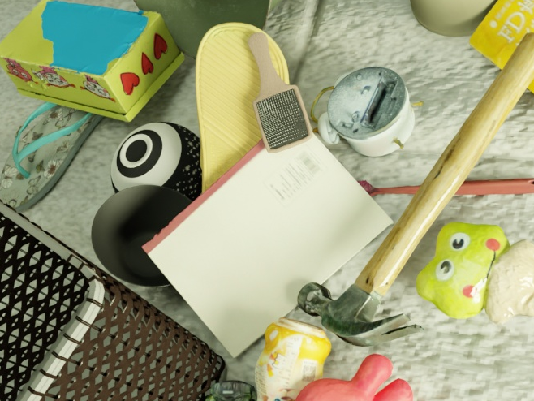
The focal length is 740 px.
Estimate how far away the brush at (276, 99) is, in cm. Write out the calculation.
Edge pixels: (252, 33), (290, 146)
Real span parallel to the image plane ~ 12.0 cm
Span in the image = sqrt((290 - 252)**2 + (146 - 33)**2) = 119 px
Depth = focal length * real span / span in the image = 740 * 12.0 / 119 = 74.6 cm
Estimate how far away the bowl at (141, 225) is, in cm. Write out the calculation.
Edge pixels: (143, 184), (143, 286)
Real span parallel to the image plane ~ 11.0 cm
Span in the image = 286 - 184 = 102 px
Depth = focal length * real span / span in the image = 740 * 11.0 / 102 = 79.8 cm
